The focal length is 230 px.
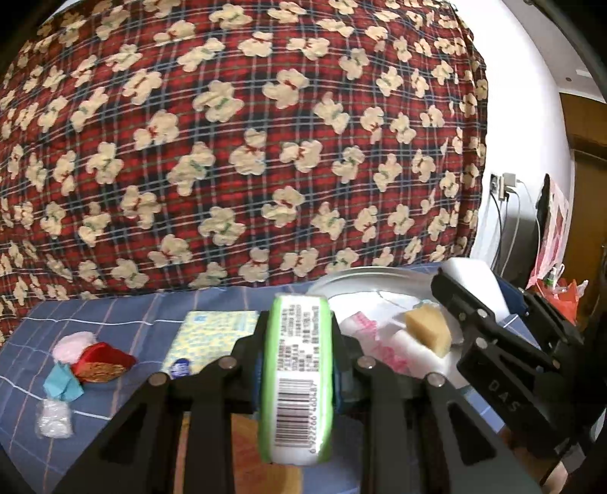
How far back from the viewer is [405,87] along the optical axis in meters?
0.37

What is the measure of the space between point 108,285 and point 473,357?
20.60 inches

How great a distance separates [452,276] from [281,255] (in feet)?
1.12

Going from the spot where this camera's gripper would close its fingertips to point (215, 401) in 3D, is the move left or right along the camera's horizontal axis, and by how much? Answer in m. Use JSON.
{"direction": "left", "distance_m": 0.024}

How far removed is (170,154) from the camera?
291mm

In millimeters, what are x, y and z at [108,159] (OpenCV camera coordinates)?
(-300, -159, 252)

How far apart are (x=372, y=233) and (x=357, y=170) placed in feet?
0.47

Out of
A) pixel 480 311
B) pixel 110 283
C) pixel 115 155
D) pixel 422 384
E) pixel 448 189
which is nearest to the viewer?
pixel 422 384

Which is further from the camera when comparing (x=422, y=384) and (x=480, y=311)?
(x=480, y=311)

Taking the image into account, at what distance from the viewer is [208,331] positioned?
0.767 ft

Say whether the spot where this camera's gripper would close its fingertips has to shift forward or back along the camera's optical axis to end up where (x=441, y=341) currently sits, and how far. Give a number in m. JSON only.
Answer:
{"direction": "forward", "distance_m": 0.097}

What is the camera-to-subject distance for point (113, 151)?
0.825 ft

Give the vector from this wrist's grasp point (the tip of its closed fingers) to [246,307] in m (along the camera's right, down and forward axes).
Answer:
(-0.082, 0.044, 0.240)

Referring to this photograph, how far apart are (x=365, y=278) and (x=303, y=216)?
0.521 ft

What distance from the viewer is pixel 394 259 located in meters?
0.54

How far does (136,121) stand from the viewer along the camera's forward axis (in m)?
0.25

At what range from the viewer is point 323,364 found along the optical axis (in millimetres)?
78

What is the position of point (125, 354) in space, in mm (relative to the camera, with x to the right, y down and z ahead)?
(-212, 117, 212)

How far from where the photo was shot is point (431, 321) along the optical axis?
24.6 centimetres

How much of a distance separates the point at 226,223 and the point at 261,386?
33.5 centimetres

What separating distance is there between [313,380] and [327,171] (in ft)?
1.26

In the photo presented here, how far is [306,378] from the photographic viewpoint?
7.5cm

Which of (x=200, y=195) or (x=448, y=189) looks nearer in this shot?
(x=200, y=195)

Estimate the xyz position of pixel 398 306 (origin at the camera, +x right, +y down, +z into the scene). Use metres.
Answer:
(0.180, 0.082, 0.378)

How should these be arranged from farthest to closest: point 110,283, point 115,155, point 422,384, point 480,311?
point 110,283, point 115,155, point 480,311, point 422,384

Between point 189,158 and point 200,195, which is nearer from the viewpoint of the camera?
point 189,158

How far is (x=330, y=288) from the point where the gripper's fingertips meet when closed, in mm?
249
